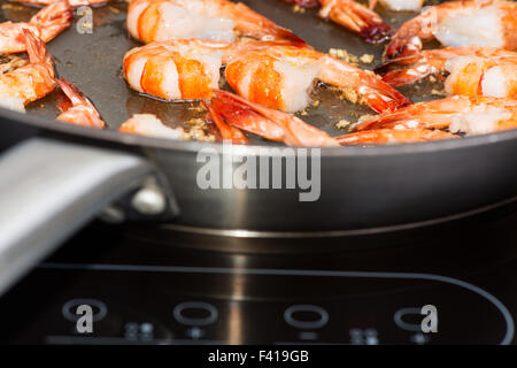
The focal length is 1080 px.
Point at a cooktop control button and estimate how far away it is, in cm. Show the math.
Location: (91, 303)
Edges: (61, 309), (107, 308)
Apparent size = √((107 − 61)² + (309 − 308)²) = 46 px
True size ≈ 1.5 cm
Distance from the camera = focal length × true size ÷ apparent size = 1080 × 1.5 ÷ 46 = 35.2 cm
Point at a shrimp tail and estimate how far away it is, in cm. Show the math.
Location: (268, 122)
Edges: (211, 100), (336, 145)
Apparent size = √((336 − 211)² + (145 − 100)²) = 133 px
True size ≈ 5.2 cm
Distance from the camera = focal length × true size ÷ apparent size = 1080 × 5.2 ÷ 133 = 42.2 cm
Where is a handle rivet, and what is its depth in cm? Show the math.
Location: (149, 200)
Edges: (131, 200), (166, 201)
Apparent size = √((166 − 131)² + (201 − 200)²) = 35 px
True size ≈ 1.1 cm
Distance from the camera = focal length × true size ÷ apparent size = 1080 × 1.1 ÷ 35 = 33.9 cm
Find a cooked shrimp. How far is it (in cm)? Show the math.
Location: (299, 78)
Edges: (225, 71), (407, 101)
Apparent size = √((407 − 225)² + (101 − 71)²) = 184 px
True size ≈ 7.9 cm
Distance from the camera = focal length × true size ÷ apparent size = 1080 × 7.9 ÷ 184 = 46.4 cm
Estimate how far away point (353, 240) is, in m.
0.381
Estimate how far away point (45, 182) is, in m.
0.317
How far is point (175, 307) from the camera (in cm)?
35.6
